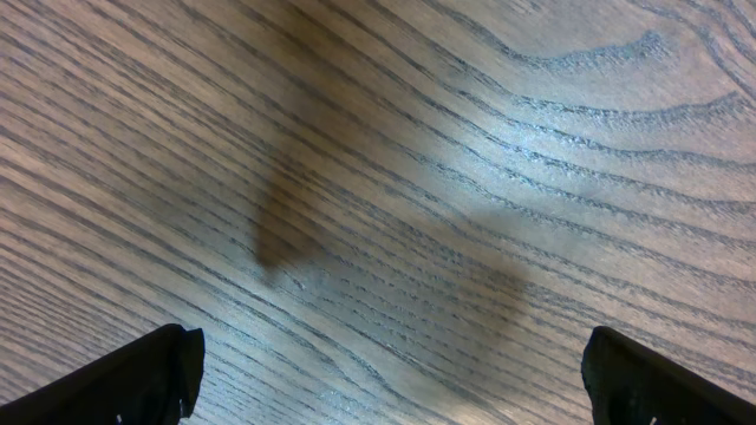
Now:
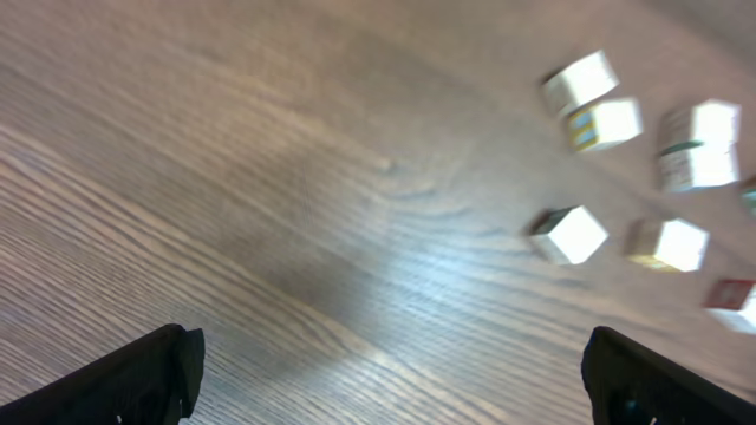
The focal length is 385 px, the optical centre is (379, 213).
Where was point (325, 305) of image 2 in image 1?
[349, 309]
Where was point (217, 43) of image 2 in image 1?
out of view
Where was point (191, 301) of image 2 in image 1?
[78, 291]
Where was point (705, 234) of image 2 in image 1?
out of view
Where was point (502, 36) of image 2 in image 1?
out of view
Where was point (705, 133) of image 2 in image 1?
out of view
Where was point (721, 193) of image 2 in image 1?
out of view
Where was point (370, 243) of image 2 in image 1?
[456, 179]
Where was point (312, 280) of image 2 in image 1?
[320, 258]
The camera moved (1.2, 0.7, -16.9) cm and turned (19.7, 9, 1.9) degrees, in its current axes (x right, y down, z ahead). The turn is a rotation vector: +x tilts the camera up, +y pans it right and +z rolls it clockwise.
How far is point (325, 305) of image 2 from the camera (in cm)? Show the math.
Same point in image 1: (349, 309)
Lens distortion: small
Without the rotation = (349, 309) rotated by (-19.7, -9, -1.9) degrees = (282, 478)
Disparity in y = 478 - 305 = 173 px
Pixels from centre = 478 - 213 = 265 px
Depth = (focal length · move down - pixels from centre · move ahead) / disparity = (385 · 0.7 - 265 · (-16.9)) / 173 = (269.5 - (-4478.5)) / 173 = 4748 / 173 = 27.4 cm
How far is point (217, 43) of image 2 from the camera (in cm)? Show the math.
Same point in image 1: out of view, so can't triangulate
Depth ≈ 28.8 cm
